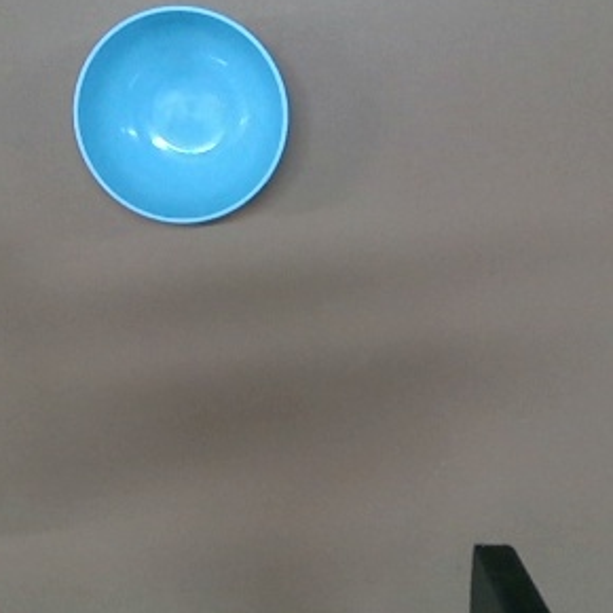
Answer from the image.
the blue bowl @ (178, 104), width
Tell me briefly.
=> 0.134m or so.
Could you estimate how far the blue bowl @ (178, 104) is from the camera? Tell me briefly.
=> Maybe 0.551m.
